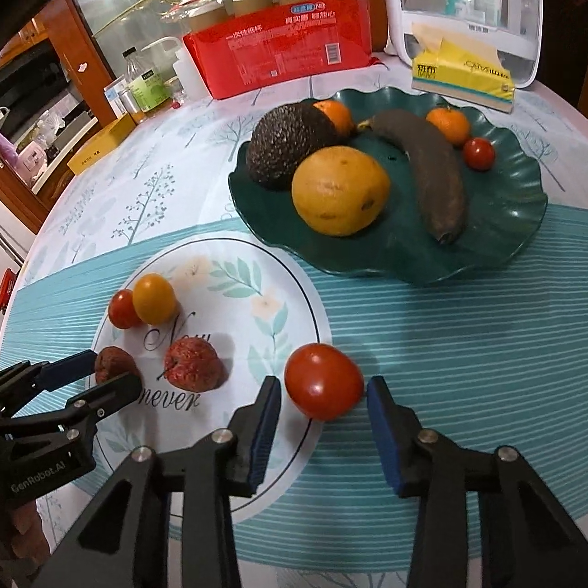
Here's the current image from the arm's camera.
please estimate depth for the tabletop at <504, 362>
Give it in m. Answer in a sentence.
From the lens, the tabletop at <504, 362> is about 0.12 metres away.
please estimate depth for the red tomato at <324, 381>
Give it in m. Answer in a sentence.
From the lens, the red tomato at <324, 381> is about 0.11 metres away.
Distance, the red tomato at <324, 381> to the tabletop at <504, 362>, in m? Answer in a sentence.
The estimated distance from the tabletop at <504, 362> to the red tomato at <324, 381> is 0.10 metres.
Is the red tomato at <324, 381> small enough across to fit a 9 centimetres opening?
yes
